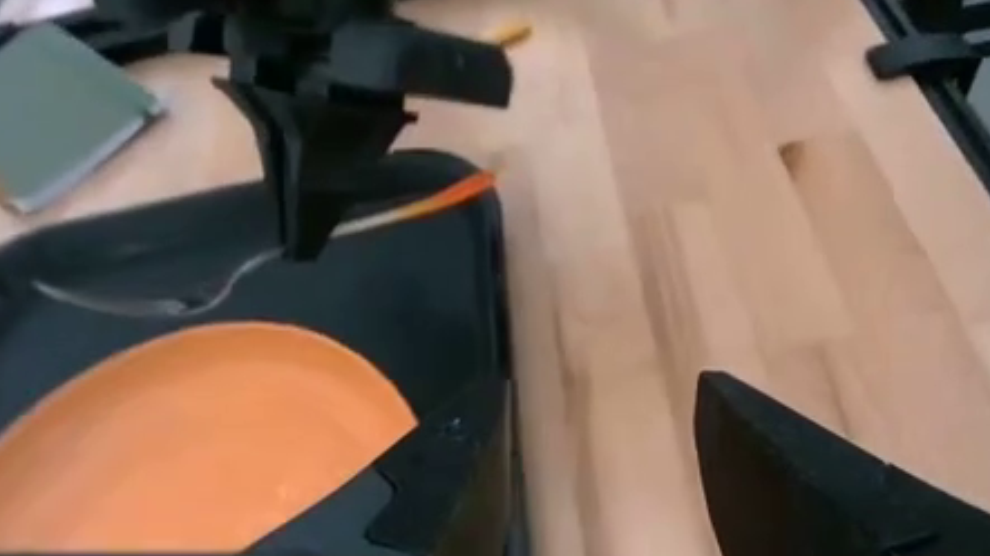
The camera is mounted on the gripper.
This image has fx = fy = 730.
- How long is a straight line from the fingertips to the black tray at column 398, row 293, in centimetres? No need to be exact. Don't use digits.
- thirty centimetres
